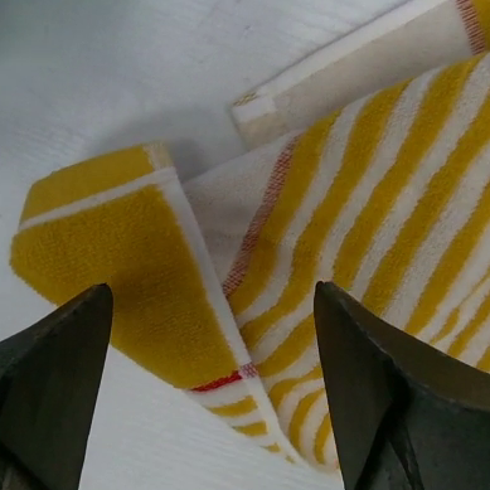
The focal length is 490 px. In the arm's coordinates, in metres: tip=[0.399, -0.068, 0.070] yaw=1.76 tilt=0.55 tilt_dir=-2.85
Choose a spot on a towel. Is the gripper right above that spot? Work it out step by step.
Towel: pixel (438, 165)
Going straight down, the gripper lands at: (219, 268)
Gap right in the picture ≈ 0.072 m
Gap up in the picture ≈ 0.034 m
Picture right, in the arm's axes = (cos(yaw), sin(yaw)) = (cos(1.76), sin(1.76)) = (-0.188, 0.982)
Picture up, in the arm's axes = (-sin(yaw), cos(yaw)) = (-0.982, -0.188)
Move = gap right × picture right + gap up × picture up = 0.072 × (-0.188, 0.982) + 0.034 × (-0.982, -0.188) = (-0.047, 0.064) m
Goal = tip + move = (0.399, -0.068) + (-0.047, 0.064) = (0.352, -0.004) m
Length of the move = √((-0.047)² + 0.064²) = 0.079 m
Lined up (within 0.02 m)? 0.079 ≥ 0.02, so no
